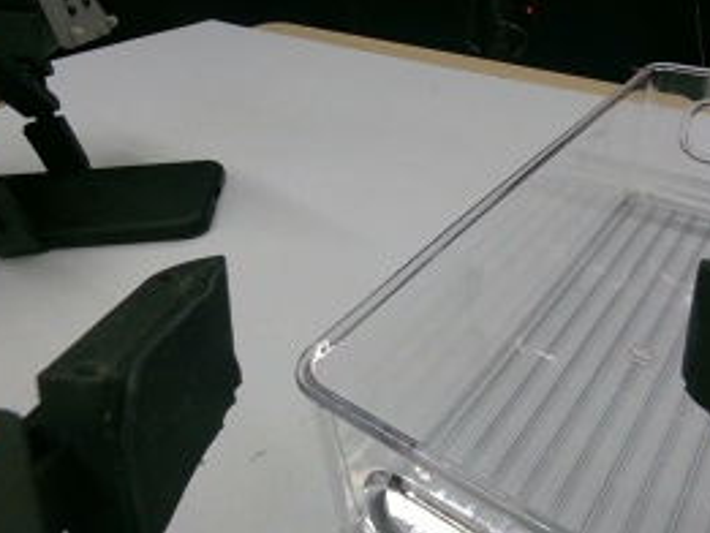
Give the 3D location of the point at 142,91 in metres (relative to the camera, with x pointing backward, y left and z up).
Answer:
(-0.511, 0.178, 0.148)

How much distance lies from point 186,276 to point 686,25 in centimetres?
197.4

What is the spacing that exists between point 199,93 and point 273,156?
0.149 metres

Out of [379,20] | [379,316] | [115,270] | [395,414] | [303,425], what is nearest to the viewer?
[379,316]

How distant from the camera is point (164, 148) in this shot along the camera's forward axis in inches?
16.31

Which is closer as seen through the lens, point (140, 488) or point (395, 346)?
point (140, 488)

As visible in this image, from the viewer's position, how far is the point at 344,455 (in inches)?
5.32

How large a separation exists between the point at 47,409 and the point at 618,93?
25.7 centimetres

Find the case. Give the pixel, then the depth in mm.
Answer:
(123, 208), 333 mm

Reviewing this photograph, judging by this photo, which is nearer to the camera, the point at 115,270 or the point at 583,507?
the point at 583,507

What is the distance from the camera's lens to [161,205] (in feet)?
1.088

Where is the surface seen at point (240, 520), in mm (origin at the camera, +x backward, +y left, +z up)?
(-185, 34, -78)

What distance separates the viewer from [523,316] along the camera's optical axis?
0.242 metres

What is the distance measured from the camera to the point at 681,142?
28.8cm

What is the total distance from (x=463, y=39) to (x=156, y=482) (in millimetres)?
1757

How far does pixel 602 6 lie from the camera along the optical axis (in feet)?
5.887

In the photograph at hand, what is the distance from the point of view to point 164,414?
0.073 meters

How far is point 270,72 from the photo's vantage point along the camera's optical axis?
1.755 feet
